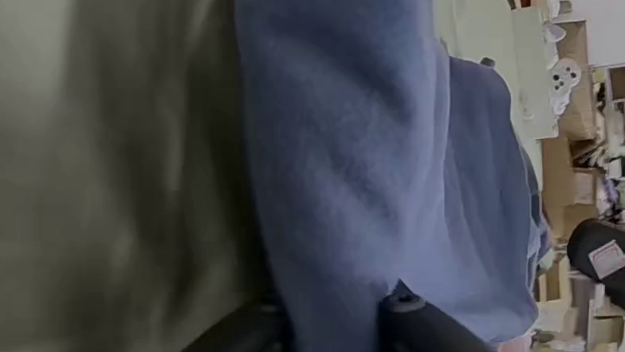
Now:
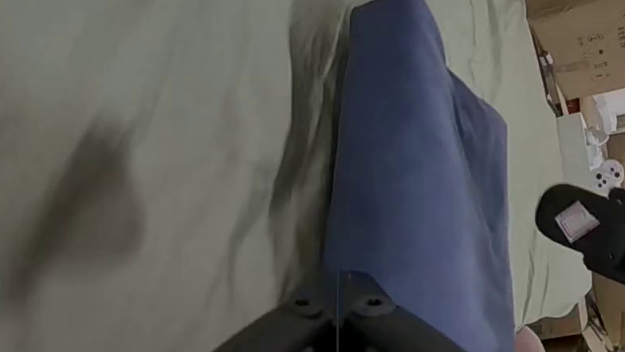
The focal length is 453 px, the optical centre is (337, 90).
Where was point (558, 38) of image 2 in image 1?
out of view
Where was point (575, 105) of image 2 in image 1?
out of view
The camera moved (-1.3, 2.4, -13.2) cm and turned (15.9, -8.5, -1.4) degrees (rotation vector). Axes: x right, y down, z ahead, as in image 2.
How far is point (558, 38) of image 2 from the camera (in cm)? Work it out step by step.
In image 1: out of view, so can't triangulate
Depth by eye ≈ 100.7 cm
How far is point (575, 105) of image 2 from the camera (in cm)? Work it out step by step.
In image 1: out of view, so can't triangulate
Depth by eye ≈ 133.9 cm
